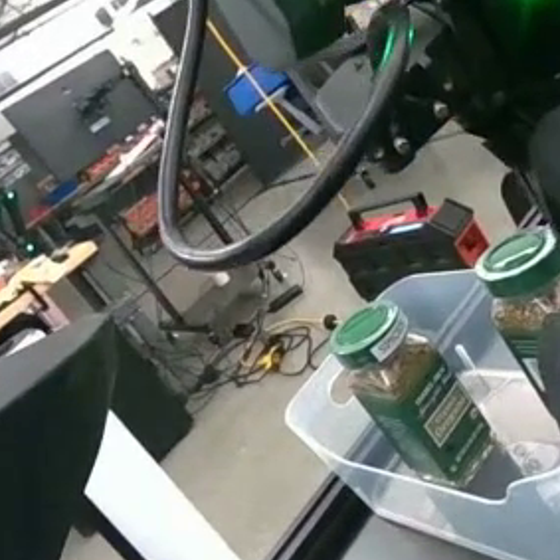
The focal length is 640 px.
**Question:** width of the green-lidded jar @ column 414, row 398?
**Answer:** 5.2 cm

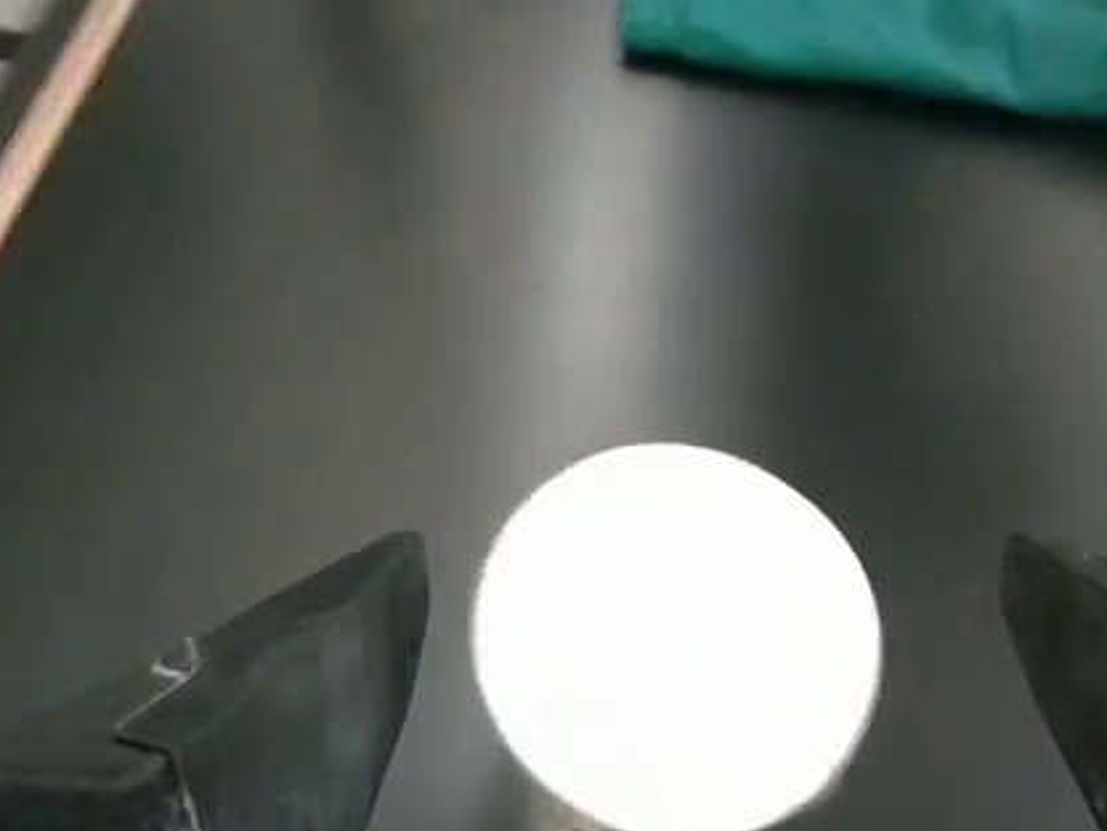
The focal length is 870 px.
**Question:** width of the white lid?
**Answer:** 4.6 cm

